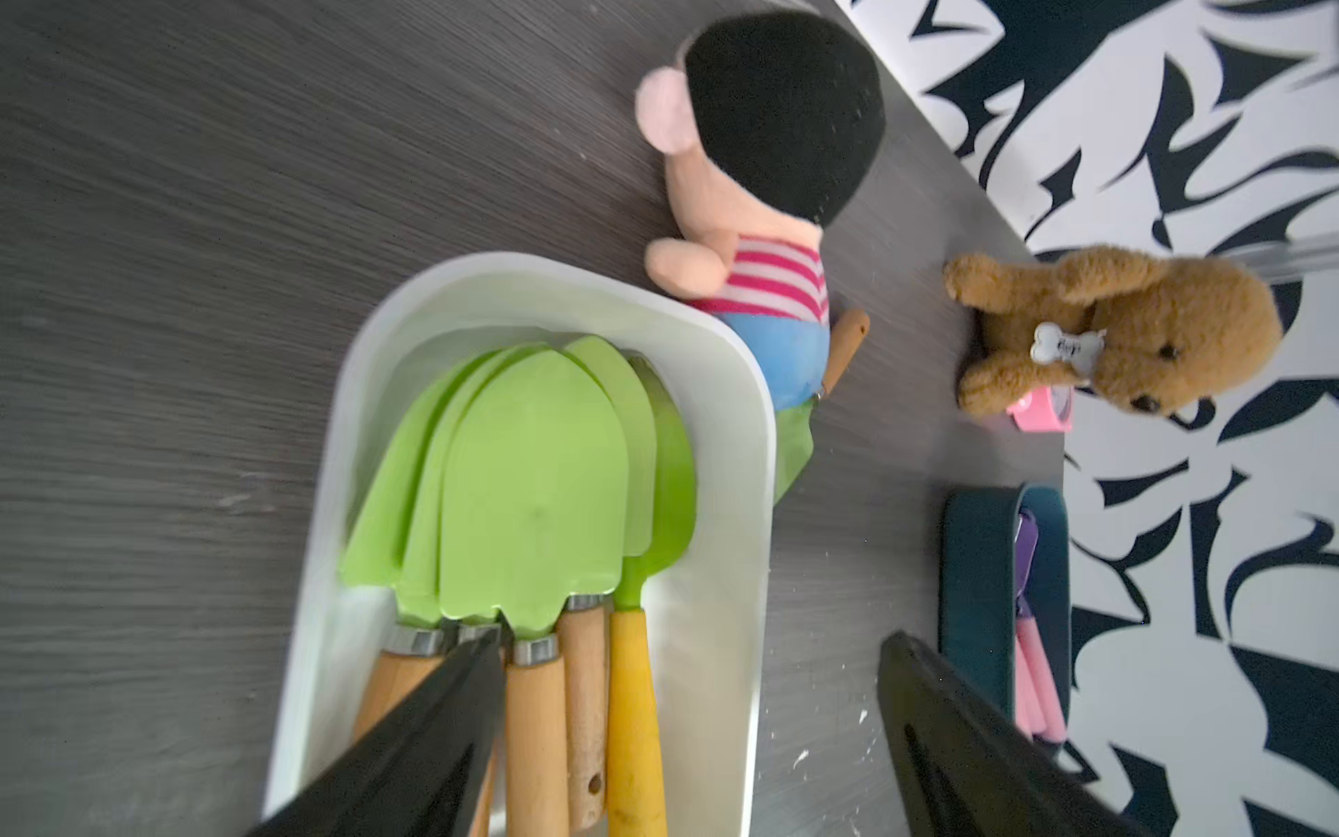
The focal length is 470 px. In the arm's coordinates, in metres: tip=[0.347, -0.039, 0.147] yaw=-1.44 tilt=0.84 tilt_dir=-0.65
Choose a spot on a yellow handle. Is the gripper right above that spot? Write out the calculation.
Yellow handle: at (634, 765)
Going straight down, the gripper lands at: (516, 569)
Error right in the picture ≈ 0.046 m
Error up in the picture ≈ -0.078 m
Picture right, in the arm's axes = (cos(yaw), sin(yaw)) = (cos(-1.44), sin(-1.44)) = (0.130, -0.991)
Picture up, in the arm's axes = (-sin(yaw), cos(yaw)) = (0.991, 0.130)
Move = error right · picture right + error up · picture up = 0.046 · (0.130, -0.991) + (-0.078) · (0.991, 0.130) = (-0.071, -0.056) m
Goal = tip + move = (0.347, -0.039) + (-0.071, -0.056) = (0.276, -0.095) m
Distance to move = √((-0.071)² + (-0.056)²) = 0.090 m
Lined up (within 0.02 m)? 0.090 ≥ 0.02, so no
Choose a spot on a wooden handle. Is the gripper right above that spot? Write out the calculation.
Wooden handle: at (537, 704)
Going straight down, the gripper lands at: (516, 569)
Error right in the picture ≈ 0.008 m
Error up in the picture ≈ -0.046 m
Picture right, in the arm's axes = (cos(yaw), sin(yaw)) = (cos(-1.44), sin(-1.44)) = (0.130, -0.991)
Picture up, in the arm's axes = (-sin(yaw), cos(yaw)) = (0.991, 0.130)
Move = error right · picture right + error up · picture up = 0.008 · (0.130, -0.991) + (-0.046) · (0.991, 0.130) = (-0.045, -0.014) m
Goal = tip + move = (0.347, -0.039) + (-0.045, -0.014) = (0.302, -0.053) m
Distance to move = √((-0.045)² + (-0.014)²) = 0.047 m
Lined up (within 0.02 m)? 0.047 ≥ 0.02, so no
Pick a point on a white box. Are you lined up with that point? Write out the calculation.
White box: at (704, 672)
Going straight down, the gripper lands at: (516, 569)
Error right in the picture ≈ 0.084 m
Error up in the picture ≈ -0.054 m
Picture right, in the arm's axes = (cos(yaw), sin(yaw)) = (cos(-1.44), sin(-1.44)) = (0.130, -0.991)
Picture up, in the arm's axes = (-sin(yaw), cos(yaw)) = (0.991, 0.130)
Move = error right · picture right + error up · picture up = 0.084 · (0.130, -0.991) + (-0.054) · (0.991, 0.130) = (-0.043, -0.090) m
Goal = tip + move = (0.347, -0.039) + (-0.043, -0.090) = (0.304, -0.129) m
Distance to move = √((-0.043)² + (-0.090)²) = 0.100 m
Lined up (within 0.02 m)? 0.100 ≥ 0.02, so no
